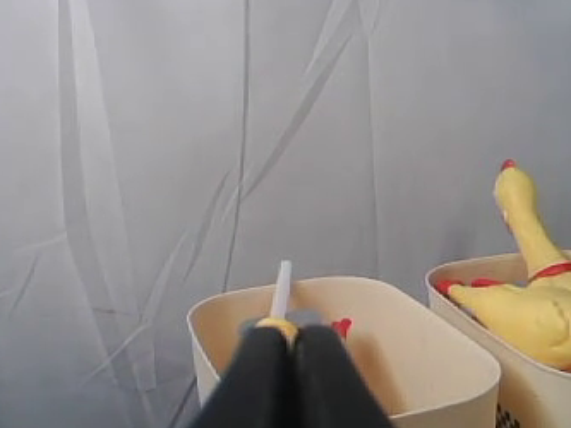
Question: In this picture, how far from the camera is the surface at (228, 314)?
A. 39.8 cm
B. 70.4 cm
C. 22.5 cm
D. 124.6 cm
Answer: B.

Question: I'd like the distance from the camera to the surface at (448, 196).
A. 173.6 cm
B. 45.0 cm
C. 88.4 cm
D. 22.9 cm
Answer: C.

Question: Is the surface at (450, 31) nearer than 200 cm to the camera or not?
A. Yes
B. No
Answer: A.

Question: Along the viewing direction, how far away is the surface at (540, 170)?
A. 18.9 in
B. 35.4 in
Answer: B.

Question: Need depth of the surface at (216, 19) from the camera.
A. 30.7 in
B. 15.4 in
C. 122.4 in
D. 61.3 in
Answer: A.

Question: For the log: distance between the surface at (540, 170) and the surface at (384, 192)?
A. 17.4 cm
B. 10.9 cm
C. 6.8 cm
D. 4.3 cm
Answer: A.

